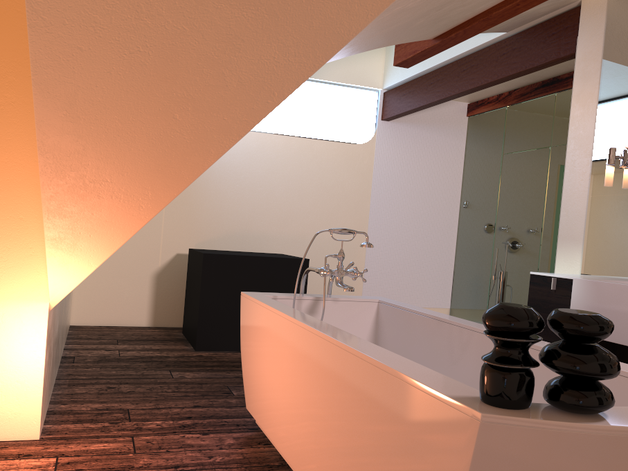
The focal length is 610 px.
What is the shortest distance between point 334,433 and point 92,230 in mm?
1061

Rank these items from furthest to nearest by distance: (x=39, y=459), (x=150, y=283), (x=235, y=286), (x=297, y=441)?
(x=150, y=283) → (x=235, y=286) → (x=39, y=459) → (x=297, y=441)

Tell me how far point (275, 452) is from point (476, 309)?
4.04 m

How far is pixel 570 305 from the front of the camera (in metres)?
3.03

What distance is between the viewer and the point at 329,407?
1911 millimetres

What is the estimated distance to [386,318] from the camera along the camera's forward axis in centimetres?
313

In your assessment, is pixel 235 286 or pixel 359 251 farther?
pixel 359 251

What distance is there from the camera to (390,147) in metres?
6.46

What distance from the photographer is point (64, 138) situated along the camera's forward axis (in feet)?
5.43

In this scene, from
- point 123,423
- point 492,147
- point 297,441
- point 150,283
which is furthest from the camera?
point 492,147

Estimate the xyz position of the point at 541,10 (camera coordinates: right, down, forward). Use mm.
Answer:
(1396, -1376, 3824)

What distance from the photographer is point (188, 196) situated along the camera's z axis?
227 inches

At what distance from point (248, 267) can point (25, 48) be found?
2.59 meters

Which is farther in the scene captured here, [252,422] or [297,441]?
[252,422]

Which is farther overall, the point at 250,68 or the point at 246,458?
the point at 246,458

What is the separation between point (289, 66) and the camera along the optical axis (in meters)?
1.51

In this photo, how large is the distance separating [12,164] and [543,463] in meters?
2.30

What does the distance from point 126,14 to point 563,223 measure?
3.13 metres

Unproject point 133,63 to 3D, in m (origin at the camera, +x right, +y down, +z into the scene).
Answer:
(-0.42, -0.40, 1.45)

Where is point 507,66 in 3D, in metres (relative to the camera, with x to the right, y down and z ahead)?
(1.40, -1.22, 4.49)

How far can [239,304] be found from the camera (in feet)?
15.9

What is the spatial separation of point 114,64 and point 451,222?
563 cm

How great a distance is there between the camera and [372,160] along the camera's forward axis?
6397 mm
